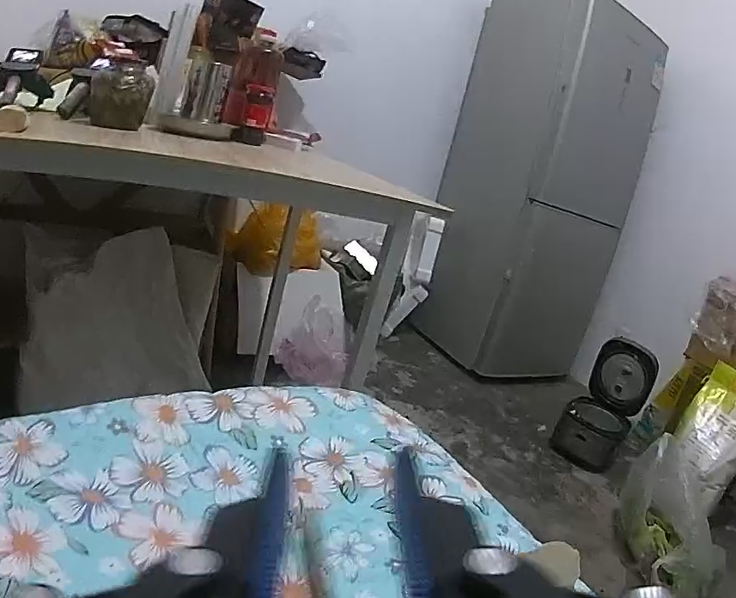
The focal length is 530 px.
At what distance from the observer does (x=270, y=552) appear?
0.08m

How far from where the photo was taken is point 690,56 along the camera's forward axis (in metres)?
1.92

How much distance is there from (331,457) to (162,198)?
1.35 meters

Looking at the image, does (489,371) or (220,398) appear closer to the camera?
(220,398)

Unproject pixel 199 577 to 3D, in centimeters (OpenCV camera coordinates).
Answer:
(-2.6, 4.3, 7.0)

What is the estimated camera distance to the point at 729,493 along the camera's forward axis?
1.63 meters

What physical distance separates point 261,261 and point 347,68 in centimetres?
94.6

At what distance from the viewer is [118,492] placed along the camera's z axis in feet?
1.19

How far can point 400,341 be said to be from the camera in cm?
228.7

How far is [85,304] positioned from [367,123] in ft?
4.86

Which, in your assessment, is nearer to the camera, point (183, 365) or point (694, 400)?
point (183, 365)

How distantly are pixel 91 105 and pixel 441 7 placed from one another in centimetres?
174.8

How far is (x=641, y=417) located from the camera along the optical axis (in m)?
1.90

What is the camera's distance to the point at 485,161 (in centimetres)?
214.3

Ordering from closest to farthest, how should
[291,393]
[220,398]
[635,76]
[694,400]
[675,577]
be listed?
[220,398], [291,393], [675,577], [694,400], [635,76]

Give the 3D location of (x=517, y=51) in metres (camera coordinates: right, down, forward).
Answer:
(0.631, -1.040, 1.984)

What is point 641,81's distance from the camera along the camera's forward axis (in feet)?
6.17

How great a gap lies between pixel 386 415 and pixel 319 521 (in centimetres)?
22.2

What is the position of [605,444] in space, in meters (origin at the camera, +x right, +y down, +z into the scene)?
(0.805, 0.477, 1.604)

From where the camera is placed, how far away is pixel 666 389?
5.974 ft

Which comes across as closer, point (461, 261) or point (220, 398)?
point (220, 398)

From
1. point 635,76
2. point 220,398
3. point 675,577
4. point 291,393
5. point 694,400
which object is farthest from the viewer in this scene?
point 635,76

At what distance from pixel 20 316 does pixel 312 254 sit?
107.4 cm
